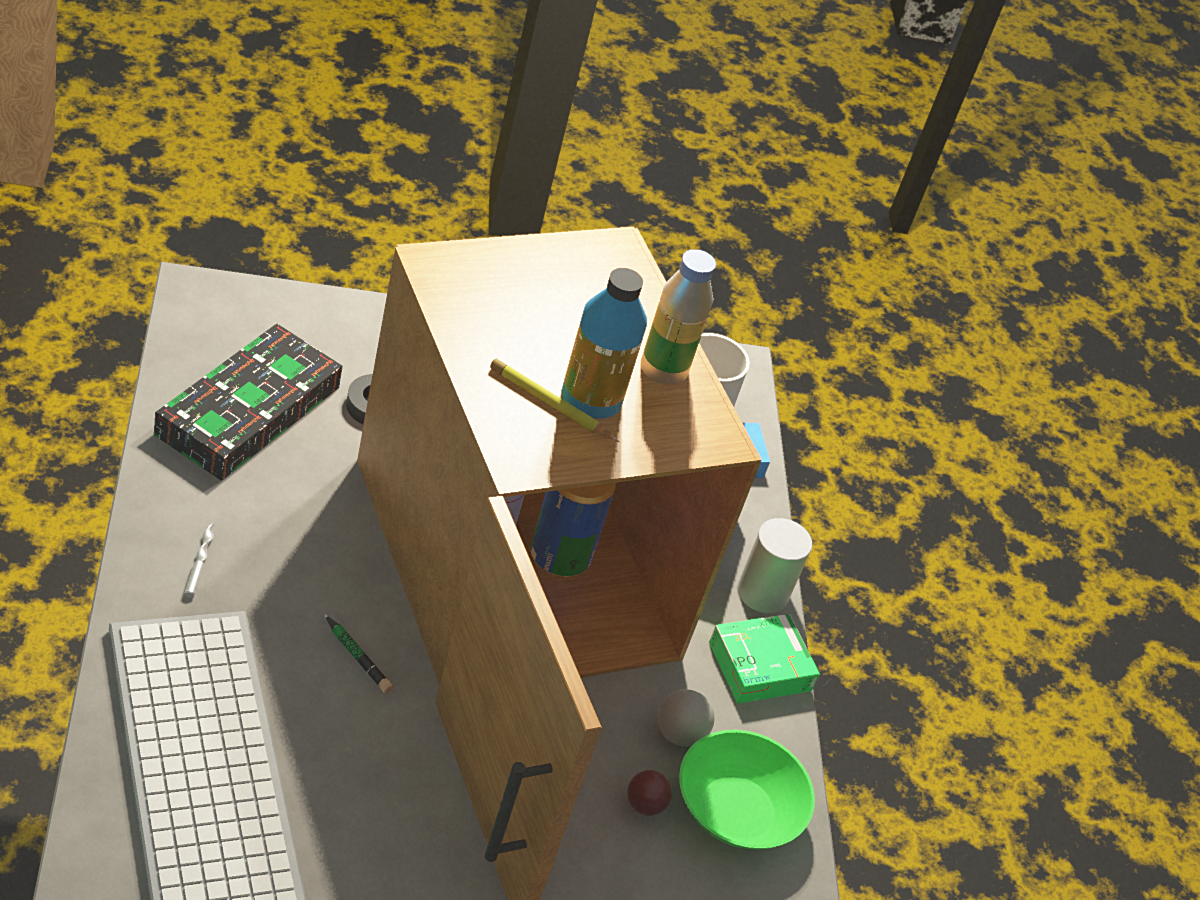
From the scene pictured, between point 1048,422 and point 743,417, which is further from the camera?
point 1048,422

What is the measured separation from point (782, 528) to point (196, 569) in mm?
595

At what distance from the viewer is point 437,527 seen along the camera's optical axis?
1846 mm

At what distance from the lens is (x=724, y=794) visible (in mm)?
1875

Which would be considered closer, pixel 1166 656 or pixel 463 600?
pixel 463 600

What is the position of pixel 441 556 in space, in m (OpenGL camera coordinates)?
(-0.150, -0.101, -1.845)

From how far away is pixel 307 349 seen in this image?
2.127 metres

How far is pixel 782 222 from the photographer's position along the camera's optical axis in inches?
152.63

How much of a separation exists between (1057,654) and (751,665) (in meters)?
1.408

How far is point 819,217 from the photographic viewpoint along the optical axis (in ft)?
12.841

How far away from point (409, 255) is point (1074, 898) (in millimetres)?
1601

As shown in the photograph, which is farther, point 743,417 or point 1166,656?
point 1166,656

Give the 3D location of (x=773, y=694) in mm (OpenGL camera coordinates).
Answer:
(175, -247, -1970)

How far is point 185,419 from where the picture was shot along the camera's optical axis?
2019 mm

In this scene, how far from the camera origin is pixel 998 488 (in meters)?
3.474

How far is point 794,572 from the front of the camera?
6.595ft

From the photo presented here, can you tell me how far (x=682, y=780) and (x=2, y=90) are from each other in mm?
2072
